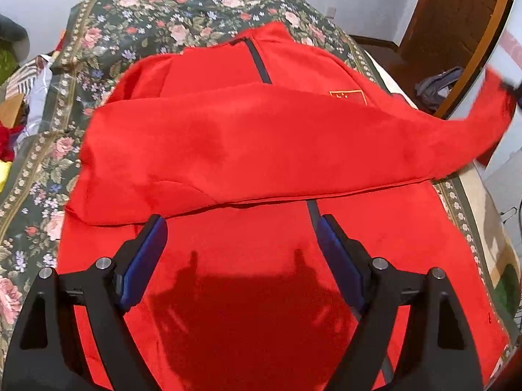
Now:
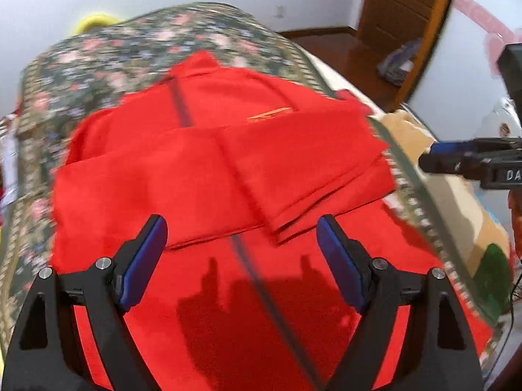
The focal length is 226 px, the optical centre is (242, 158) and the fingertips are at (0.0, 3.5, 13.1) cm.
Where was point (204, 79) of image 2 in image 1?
[281, 46]
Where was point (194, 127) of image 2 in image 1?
[274, 85]
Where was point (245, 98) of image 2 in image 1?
[322, 72]
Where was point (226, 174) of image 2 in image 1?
[303, 137]
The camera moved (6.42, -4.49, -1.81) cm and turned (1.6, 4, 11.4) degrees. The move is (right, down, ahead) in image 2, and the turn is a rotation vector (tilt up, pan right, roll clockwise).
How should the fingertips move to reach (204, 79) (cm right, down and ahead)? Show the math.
Same point in image 1: (281, 46)
Lens distortion: too large to triangulate
Depth by eye: about 33.1 cm
Right of the camera: about -5.9 cm
Down from the camera: about -12.2 cm
Offset = (right, down, depth) - fingertips = (-5.9, -12.2, 33.1) - (0.0, 3.5, 13.1) = (-5.9, -15.7, 20.0) cm
Between the fingers? no
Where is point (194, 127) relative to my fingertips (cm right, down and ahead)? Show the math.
Same point in image 1: (274, 85)
Lens distortion: small
With the camera's turn undone = (274, 85) rotated by (-1.6, -4, -11.4) degrees = (244, 89)
Parallax in x = 244 - 194 = 50 px
Pixels from centre = 244 - 242 = 2 px
Depth = (focal length * move right - pixels from centre * move ahead) / parallax = (226 * 6.42 - 2 * (-1.81)) / 50 = (1450.92 - (-3.62)) / 50 = 1454.54 / 50 = 29.1 cm
Right of the camera = (x - centre x) * depth / focal length = (194 - 242) * 29.1 / 226 = -6.2 cm
Down from the camera = (y - centre y) * depth / focal length = (127 - 158) * 29.1 / 226 = -4.0 cm
Offset = (right, down, depth) - fingertips = (-6.2, -4.0, 29.1) - (0.0, 3.5, 13.1) = (-6.2, -7.5, 16.0) cm
Between the fingers? no
